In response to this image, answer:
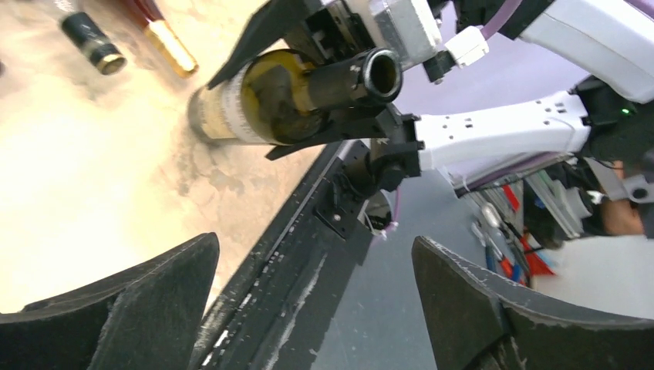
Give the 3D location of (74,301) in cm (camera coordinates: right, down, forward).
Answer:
(-5.9, 2.6, 7.5)

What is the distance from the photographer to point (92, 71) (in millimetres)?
362

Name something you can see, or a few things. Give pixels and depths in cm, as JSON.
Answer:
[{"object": "wine bottle", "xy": [245, 106], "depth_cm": 24.7}]

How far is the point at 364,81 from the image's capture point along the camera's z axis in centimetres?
17.2

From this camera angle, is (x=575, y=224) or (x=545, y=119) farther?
(x=575, y=224)

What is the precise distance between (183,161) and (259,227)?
120 millimetres

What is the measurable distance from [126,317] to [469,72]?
707mm

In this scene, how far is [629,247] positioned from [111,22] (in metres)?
2.952

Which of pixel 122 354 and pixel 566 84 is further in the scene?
pixel 566 84

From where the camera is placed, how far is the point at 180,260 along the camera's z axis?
4.40 inches

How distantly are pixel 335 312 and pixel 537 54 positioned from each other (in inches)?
22.21

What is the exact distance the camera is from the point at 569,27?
0.939 feet

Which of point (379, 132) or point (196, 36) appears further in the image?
point (196, 36)

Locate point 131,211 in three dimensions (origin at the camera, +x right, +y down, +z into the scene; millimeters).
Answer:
(-201, 25, 332)

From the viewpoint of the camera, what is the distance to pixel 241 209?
41.5cm

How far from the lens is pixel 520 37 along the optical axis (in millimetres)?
290

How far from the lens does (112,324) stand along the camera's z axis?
7.7cm

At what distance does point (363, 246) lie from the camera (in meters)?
0.518
